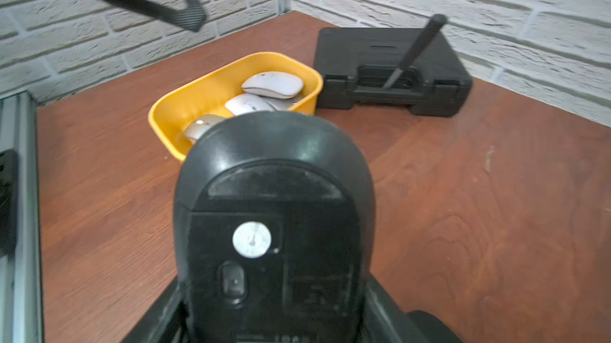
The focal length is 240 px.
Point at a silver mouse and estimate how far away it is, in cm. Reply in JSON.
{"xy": [193, 127], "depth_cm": 37.2}
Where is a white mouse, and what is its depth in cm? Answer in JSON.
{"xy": [279, 84], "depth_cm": 39.3}
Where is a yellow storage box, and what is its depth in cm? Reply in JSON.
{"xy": [198, 98], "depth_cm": 40.4}
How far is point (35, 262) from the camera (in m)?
0.276
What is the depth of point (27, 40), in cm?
49.9
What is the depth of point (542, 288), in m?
0.227
